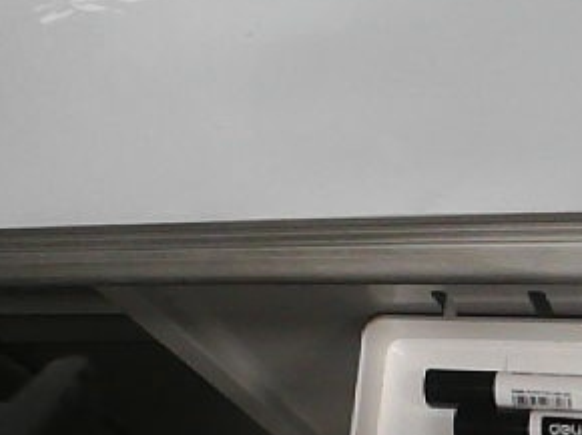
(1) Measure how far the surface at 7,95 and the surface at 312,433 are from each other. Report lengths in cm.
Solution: 34.4 cm.
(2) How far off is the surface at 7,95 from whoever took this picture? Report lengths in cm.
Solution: 32.0 cm.
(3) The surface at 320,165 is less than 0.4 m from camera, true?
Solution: Yes.
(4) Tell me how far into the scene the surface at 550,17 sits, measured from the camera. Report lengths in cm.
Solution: 24.0 cm.
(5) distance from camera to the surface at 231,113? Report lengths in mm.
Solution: 289 mm.
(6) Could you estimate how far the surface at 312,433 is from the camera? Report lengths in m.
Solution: 0.601 m.
